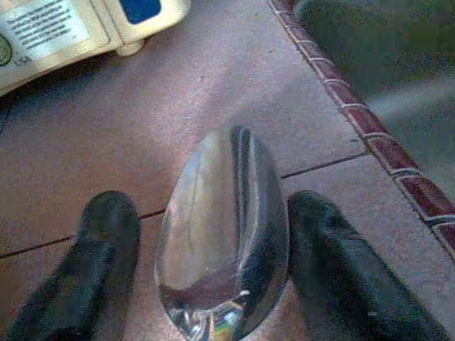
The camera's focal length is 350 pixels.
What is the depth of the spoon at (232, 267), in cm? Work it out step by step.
Real size: about 3.8 cm
Edges: (156, 265), (287, 269)
Size in the image = sqrt((287 - 156)^2 + (269 - 265)^2) = 131 px
Distance = focal length * real size / size in the image = 350 * 3.8 / 131 = 10.2 cm
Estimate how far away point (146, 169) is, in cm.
15.1
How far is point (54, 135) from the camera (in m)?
0.187
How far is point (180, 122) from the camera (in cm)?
16.4
